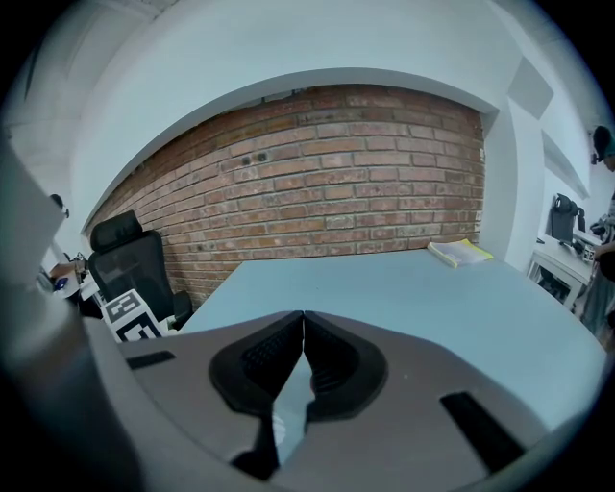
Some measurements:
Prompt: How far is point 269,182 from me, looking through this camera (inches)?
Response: About 21.5in

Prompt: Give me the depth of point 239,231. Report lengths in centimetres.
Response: About 63.5cm

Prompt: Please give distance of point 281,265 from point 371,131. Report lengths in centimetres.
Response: About 63.6cm

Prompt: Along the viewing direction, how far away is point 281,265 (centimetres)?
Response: About 59.7cm

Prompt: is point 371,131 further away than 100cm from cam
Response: No

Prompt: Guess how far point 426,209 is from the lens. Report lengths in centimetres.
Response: About 50.2cm

